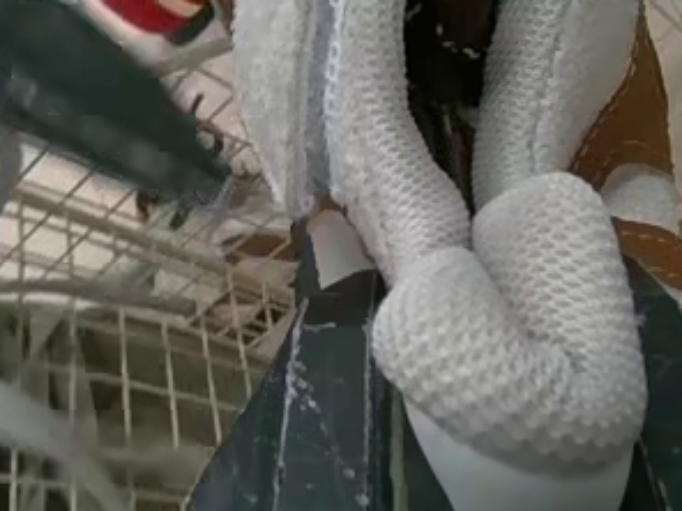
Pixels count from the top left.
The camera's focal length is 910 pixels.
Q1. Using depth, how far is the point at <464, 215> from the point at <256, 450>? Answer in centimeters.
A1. 2.7cm

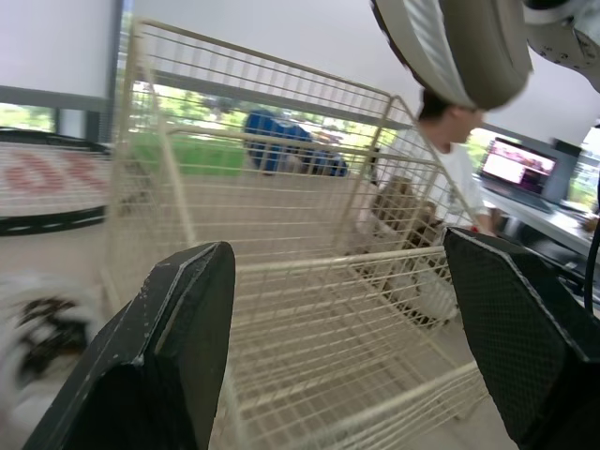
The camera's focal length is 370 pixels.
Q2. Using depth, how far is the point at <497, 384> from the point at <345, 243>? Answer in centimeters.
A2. 38.9cm

